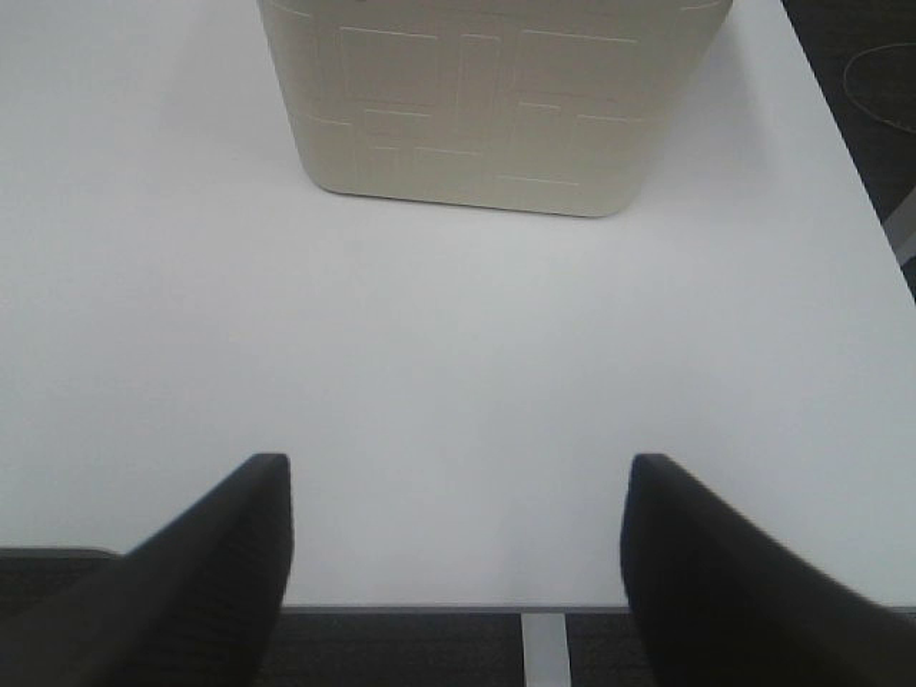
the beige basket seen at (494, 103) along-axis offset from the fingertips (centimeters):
28.8
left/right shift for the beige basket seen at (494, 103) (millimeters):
right 25
